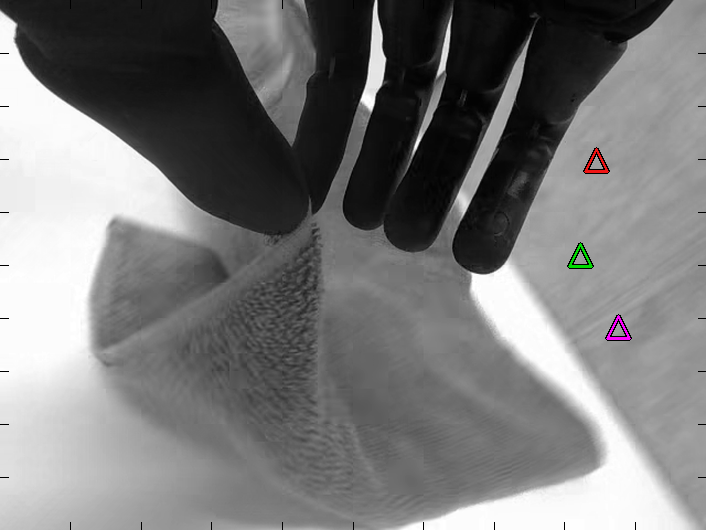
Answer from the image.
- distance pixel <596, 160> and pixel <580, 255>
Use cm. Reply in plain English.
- As the crow flies, pixel <596, 160> to pixel <580, 255> is 14.3 centimeters.
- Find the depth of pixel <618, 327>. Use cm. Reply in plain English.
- Pixel <618, 327> has a depth from the camera of 56.7 centimeters.
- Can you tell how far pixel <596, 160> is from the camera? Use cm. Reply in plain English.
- In camera coordinates, pixel <596, 160> has a depth of 63.2 centimeters.
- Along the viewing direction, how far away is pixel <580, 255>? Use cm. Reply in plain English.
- The estimated depth of pixel <580, 255> from the camera is 62.1 centimeters.
